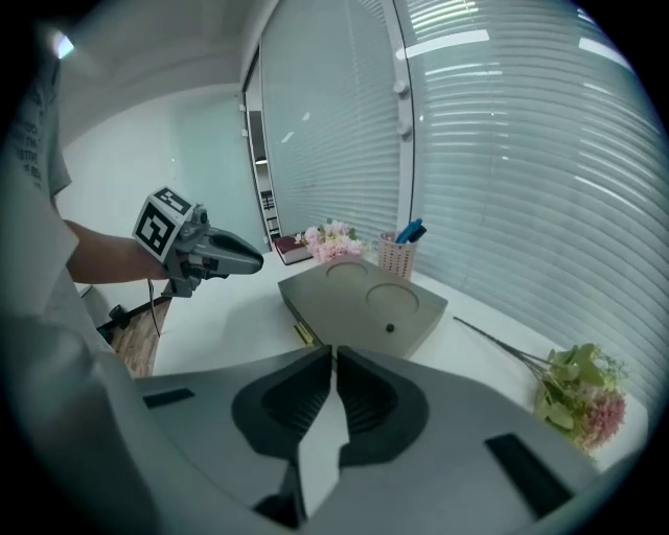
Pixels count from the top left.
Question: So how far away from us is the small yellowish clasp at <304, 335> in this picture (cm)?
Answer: The depth is 23.4 cm.

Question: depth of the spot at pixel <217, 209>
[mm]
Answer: Roughly 1604 mm from the viewpoint.

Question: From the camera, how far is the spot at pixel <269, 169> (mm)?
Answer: About 1052 mm from the camera.

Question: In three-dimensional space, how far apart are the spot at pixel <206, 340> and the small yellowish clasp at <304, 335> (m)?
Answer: approx 0.200 m

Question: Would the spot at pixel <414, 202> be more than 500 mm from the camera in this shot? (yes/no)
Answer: No.

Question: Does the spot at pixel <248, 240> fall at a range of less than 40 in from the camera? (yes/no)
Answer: No.

